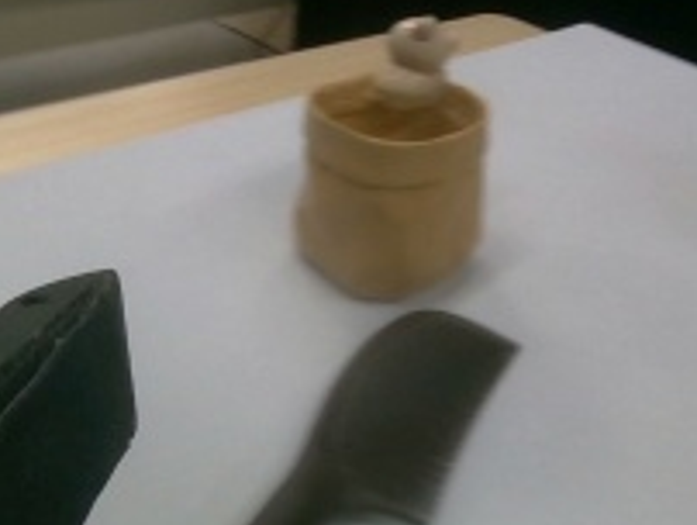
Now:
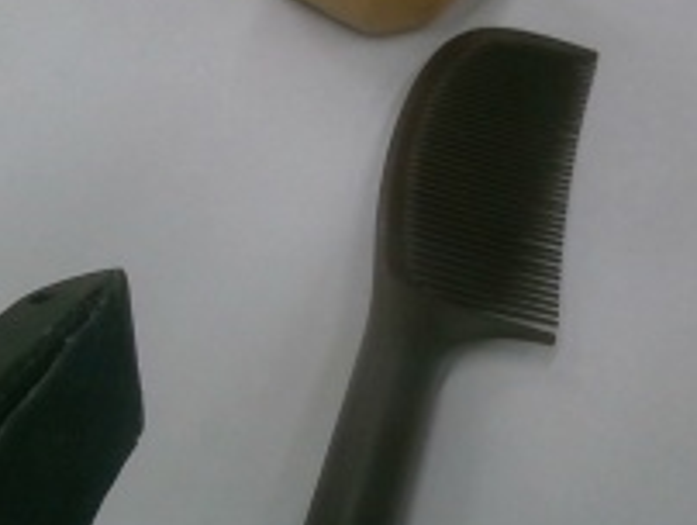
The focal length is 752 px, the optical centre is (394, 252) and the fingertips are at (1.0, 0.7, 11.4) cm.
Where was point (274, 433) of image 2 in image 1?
out of view
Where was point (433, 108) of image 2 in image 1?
[384, 352]
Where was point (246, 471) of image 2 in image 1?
out of view
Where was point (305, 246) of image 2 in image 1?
[258, 422]
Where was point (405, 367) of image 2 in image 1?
[303, 510]
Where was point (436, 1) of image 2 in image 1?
[407, 283]
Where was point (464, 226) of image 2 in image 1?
[380, 431]
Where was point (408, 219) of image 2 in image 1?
[340, 415]
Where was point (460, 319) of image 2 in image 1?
[358, 491]
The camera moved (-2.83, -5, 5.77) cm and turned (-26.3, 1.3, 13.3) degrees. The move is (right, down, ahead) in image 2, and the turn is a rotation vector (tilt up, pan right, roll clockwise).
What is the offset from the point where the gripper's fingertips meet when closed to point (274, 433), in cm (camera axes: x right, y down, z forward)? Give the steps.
In image 1: out of view, so can't triangulate
Estimated depth ≈ 17.7 cm
Right of the camera = (x − centre x) × depth / focal length = (274 − 394) × 17.7 / 752 = -2.8 cm
Down from the camera = (y − centre y) × depth / focal length = (433 − 252) × 17.7 / 752 = 4.3 cm
From the fingertips = (right, down, depth) − fingertips = (-2.8, 4.3, 17.7) − (1.0, 0.7, 11.4) = (-3.8, 3.6, 6.3) cm
If I closed now, would that point be between the fingertips? no
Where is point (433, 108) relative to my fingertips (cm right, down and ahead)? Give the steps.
In image 1: (384, 352)
Lens distortion: small
Corrected for the turn = (384, 352) rotated by (26.3, -1.3, -13.3) degrees = (348, 2)
Disparity in y = 2 − 108 = -106 px
Pixels from centre = 2 − 252 = -250 px
Depth = (focal length × move down − pixels from centre × move ahead) / disparity = (752 × (-5) − (-250) × 5.77) / (-106) = (-3760 − (-1442.5)) / (-106) = -2317.5 / (-106) = 21.9 cm
Right of the camera = (x − centre x) × depth / focal length = (433 − 394) × 21.9 / 752 = 1.1 cm
Down from the camera = (y − centre y) × depth / focal length = (108 − 252) × 21.9 / 752 = -4.2 cm
From the fingertips = (right, down, depth) − fingertips = (1.1, -4.2, 21.9) − (1.0, 0.7, 11.4) = (0.1, -4.9, 10.5) cm
If I closed now, would that point be between the fingertips? no
